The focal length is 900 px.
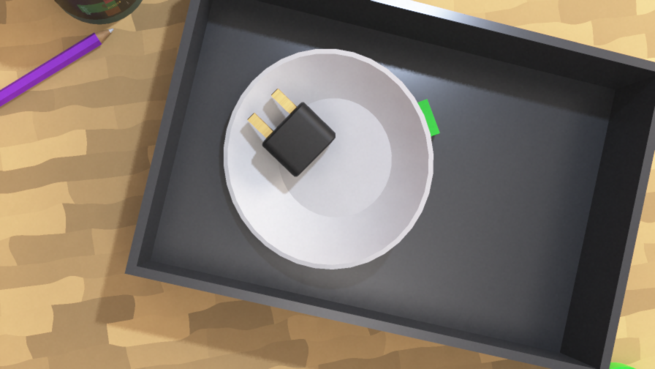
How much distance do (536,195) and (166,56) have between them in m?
0.27

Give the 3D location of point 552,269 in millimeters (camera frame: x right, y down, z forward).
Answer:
(157, 59, 624)

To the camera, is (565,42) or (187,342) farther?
(187,342)

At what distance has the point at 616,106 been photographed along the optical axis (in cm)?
62.3

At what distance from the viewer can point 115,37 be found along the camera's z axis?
608 millimetres

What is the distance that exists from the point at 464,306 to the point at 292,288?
119 millimetres

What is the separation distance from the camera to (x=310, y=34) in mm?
616

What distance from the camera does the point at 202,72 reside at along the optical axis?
609 mm

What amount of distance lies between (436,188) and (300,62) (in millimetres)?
131

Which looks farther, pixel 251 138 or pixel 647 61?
pixel 251 138

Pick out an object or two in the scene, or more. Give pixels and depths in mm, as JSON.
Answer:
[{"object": "charger", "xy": [294, 135], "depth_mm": 571}, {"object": "plate", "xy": [347, 176], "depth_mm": 592}]

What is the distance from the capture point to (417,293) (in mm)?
616

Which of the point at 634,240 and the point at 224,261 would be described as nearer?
the point at 634,240

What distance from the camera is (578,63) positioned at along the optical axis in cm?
58.4

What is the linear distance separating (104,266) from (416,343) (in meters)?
0.22

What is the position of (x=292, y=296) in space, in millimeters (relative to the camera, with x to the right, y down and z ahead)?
(-22, 71, 570)

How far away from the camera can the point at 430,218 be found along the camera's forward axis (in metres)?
0.62

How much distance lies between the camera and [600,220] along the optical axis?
604mm
